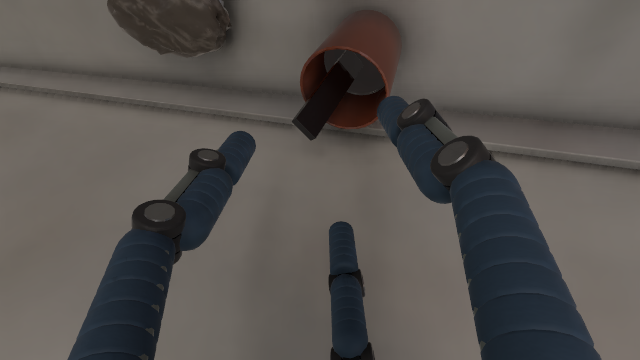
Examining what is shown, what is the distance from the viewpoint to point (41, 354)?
0.219m

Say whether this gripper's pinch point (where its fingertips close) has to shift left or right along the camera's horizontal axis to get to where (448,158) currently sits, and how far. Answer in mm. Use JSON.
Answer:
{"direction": "right", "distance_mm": 32}

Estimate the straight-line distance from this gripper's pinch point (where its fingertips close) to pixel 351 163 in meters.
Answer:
0.159

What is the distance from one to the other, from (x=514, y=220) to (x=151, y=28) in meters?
0.400

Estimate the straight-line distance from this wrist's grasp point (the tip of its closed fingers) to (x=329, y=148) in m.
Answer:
0.179

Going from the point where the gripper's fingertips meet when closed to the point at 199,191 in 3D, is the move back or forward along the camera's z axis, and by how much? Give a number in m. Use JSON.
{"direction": "back", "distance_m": 0.057}

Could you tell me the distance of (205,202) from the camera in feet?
0.352

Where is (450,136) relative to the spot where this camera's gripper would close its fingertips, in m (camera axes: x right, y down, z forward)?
(0.039, -0.011, -0.070)

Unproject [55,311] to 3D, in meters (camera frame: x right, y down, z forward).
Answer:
(-0.208, 0.103, 0.241)

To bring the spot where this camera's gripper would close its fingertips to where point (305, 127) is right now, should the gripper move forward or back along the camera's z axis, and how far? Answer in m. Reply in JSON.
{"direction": "forward", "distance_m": 0.101}

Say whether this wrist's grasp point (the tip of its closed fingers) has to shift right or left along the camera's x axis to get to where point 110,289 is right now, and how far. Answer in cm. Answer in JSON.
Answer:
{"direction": "left", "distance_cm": 5.1}

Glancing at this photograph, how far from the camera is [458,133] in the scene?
1.049 feet

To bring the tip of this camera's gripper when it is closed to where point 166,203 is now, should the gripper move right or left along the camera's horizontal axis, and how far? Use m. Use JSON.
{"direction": "left", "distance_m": 0.052}

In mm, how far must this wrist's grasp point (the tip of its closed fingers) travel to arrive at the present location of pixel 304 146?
187

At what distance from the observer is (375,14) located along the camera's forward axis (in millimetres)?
290

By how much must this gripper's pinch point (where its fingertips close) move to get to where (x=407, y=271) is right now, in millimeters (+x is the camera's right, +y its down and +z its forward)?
(64, 73, 67)

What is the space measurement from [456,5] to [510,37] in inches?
2.26

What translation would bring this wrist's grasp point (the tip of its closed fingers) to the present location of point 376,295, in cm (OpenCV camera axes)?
(3.9, 8.7, 5.7)

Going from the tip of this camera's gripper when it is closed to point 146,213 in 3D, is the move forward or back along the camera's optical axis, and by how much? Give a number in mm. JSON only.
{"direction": "back", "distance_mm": 76}

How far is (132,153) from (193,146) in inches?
2.98
